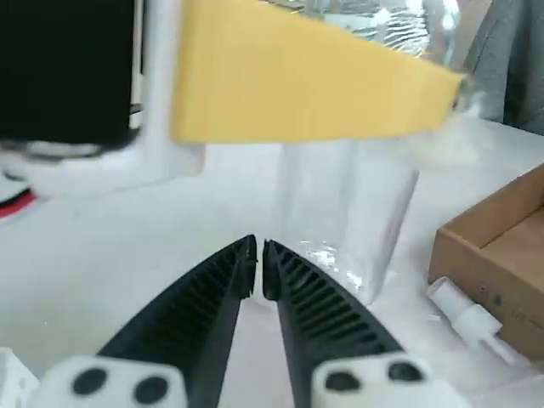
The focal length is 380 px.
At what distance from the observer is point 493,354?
0.239m

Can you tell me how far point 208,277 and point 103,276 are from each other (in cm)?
25.2

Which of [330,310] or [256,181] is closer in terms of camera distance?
[330,310]

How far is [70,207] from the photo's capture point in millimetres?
421

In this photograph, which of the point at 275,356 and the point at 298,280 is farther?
the point at 275,356

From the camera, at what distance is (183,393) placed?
2.78 inches

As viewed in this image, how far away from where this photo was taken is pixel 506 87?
1.611ft

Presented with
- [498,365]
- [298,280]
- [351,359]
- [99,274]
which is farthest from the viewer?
[99,274]

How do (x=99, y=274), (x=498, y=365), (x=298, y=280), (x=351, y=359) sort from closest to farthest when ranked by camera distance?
(x=351, y=359), (x=298, y=280), (x=498, y=365), (x=99, y=274)

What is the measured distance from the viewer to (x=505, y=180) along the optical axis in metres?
0.397

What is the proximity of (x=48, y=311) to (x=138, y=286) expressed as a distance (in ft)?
0.224

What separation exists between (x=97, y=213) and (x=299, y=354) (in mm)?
376

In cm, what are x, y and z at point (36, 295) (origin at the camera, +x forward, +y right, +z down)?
(31.4, -19.7, 7.4)

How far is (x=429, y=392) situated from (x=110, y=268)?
1.042 ft

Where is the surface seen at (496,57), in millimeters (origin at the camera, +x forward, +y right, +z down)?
(480, 272, -183)

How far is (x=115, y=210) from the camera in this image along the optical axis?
0.410m

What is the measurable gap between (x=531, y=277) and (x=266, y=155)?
0.311 metres

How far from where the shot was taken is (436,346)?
24.7 cm

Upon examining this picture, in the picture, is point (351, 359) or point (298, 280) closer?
point (351, 359)

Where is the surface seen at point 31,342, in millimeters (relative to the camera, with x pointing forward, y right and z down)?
(275, -177, 99)

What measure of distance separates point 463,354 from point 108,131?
0.843 ft

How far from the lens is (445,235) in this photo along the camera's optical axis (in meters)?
0.241

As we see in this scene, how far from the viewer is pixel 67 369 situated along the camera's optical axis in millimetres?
73
